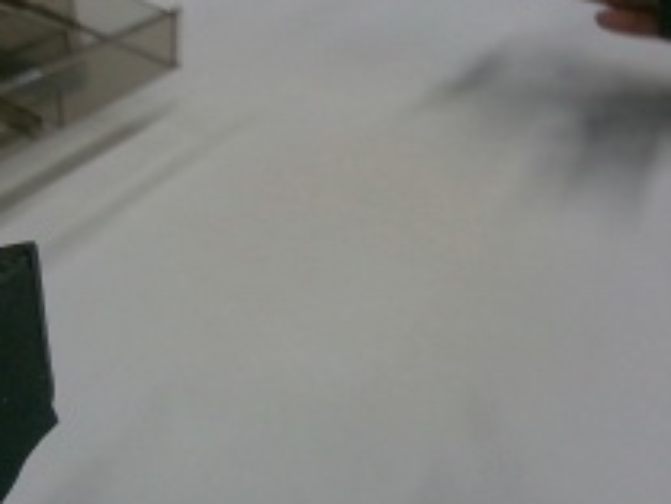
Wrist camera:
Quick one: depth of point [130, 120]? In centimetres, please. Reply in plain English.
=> The distance from the camera to point [130, 120] is 36.0 centimetres.
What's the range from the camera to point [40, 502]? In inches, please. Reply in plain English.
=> The estimated depth of point [40, 502] from the camera is 7.6 inches.
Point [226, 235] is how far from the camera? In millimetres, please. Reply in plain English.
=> The estimated depth of point [226, 235] from the camera is 294 millimetres.
